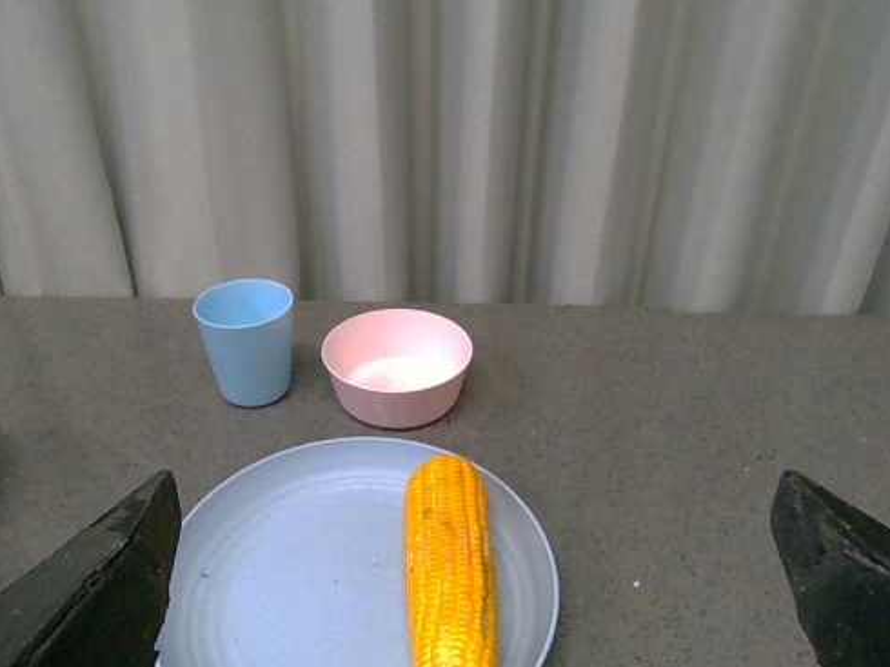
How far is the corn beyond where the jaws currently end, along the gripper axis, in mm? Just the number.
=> 176
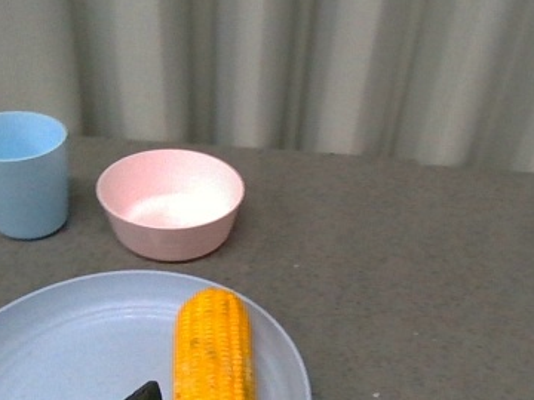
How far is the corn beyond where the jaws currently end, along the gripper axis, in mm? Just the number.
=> 192
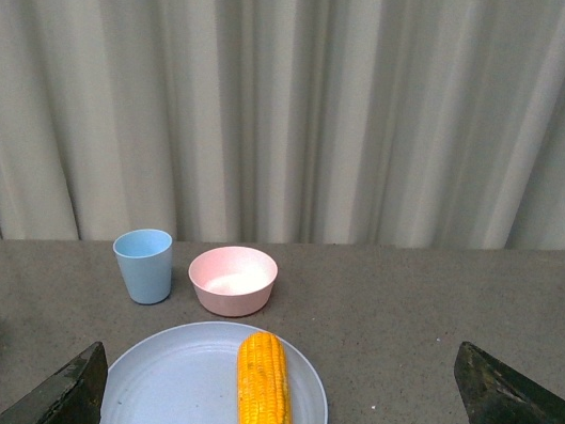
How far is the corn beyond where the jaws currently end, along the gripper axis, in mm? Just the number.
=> 178
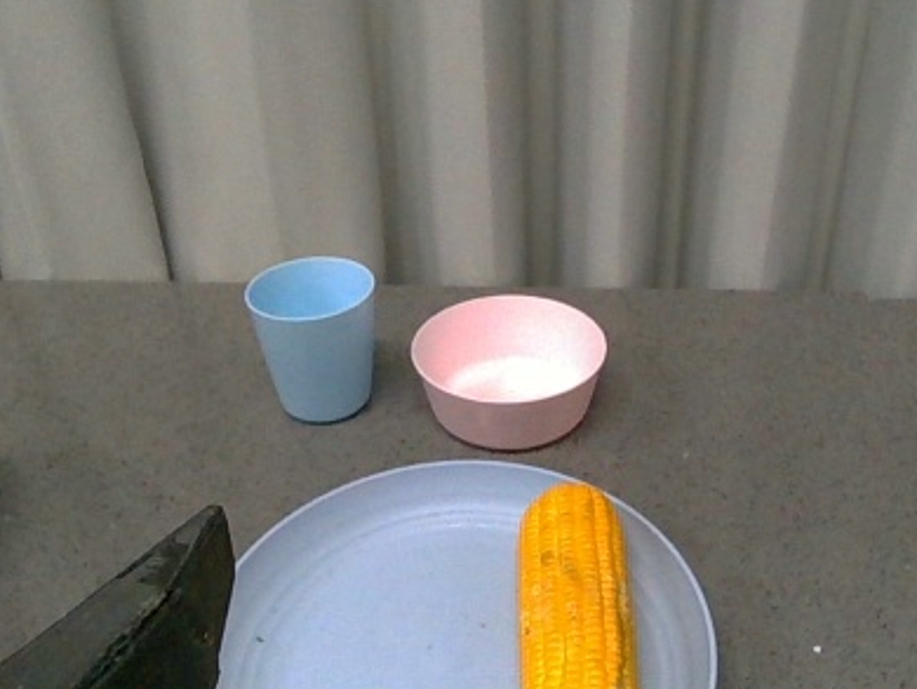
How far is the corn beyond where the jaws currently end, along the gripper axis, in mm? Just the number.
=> 165
